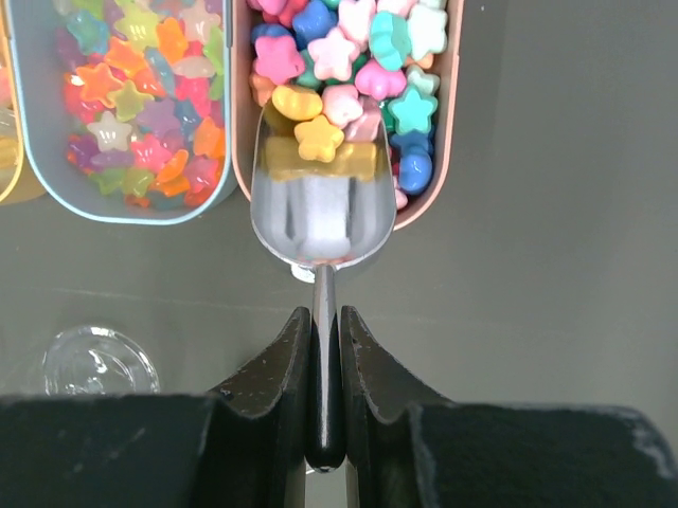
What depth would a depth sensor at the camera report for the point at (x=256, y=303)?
I'd estimate 10.2 inches.
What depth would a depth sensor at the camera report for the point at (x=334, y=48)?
I'd estimate 7.7 inches.
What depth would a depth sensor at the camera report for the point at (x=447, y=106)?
I'd estimate 7.4 inches.
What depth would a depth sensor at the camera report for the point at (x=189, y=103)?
I'd estimate 8.4 inches.
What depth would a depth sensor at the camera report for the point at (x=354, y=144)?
I'd estimate 7.6 inches.
